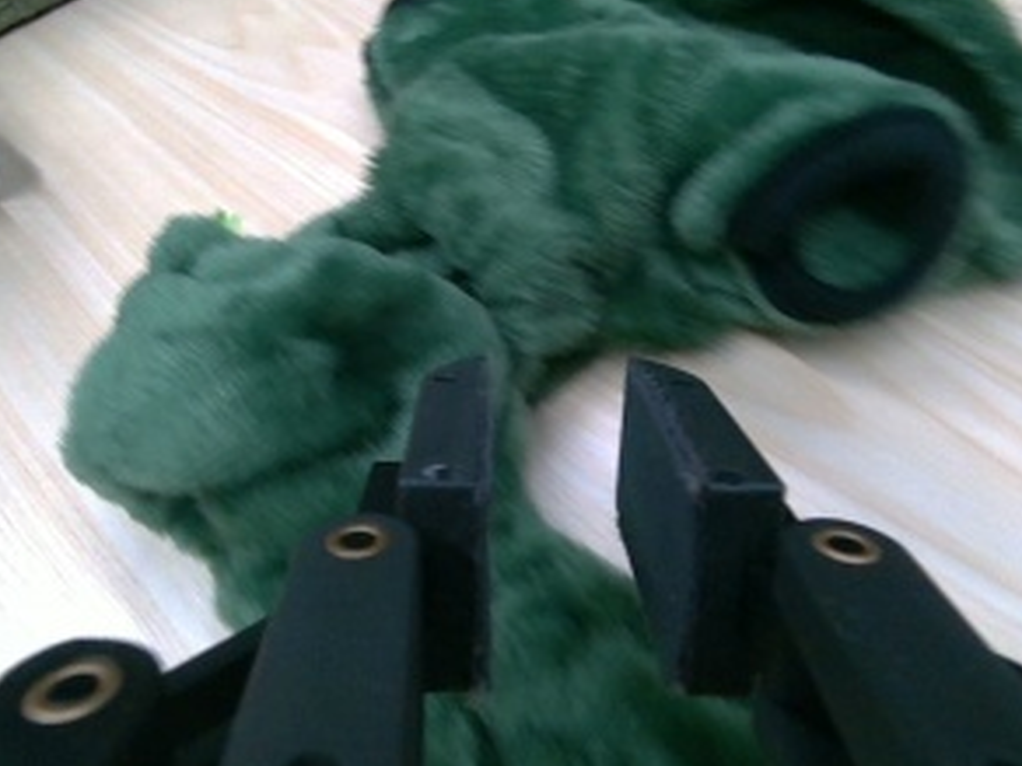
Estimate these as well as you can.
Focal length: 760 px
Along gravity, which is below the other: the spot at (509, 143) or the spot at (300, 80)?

The spot at (300, 80) is lower.

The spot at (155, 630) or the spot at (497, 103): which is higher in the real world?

The spot at (497, 103) is higher.

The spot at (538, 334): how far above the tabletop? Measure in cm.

Its height is 2.3 centimeters.

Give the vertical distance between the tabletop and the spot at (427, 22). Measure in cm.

Its height is 3.7 centimeters.

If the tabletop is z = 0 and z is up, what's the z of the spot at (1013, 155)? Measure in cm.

It's 1.7 centimeters up.

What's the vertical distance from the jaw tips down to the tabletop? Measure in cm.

The drop is 5.8 centimeters.

